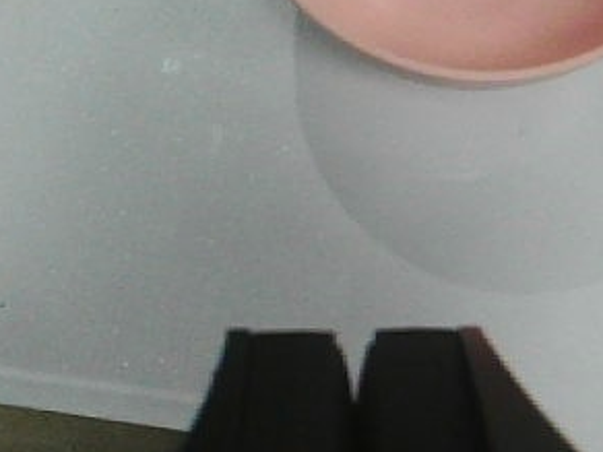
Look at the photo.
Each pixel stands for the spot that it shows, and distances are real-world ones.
From point (3, 172) to point (162, 56) it is 6.0 centimeters.
The distance separating point (34, 34) and point (442, 128) is roughly 13.2 centimeters.
Along the camera's viewing axis, point (409, 54) is 29.9 centimeters out.
Point (269, 436) lies at roughly 9.0 centimeters from the camera.
In camera coordinates, point (414, 153) has a depth of 31.1 centimeters.
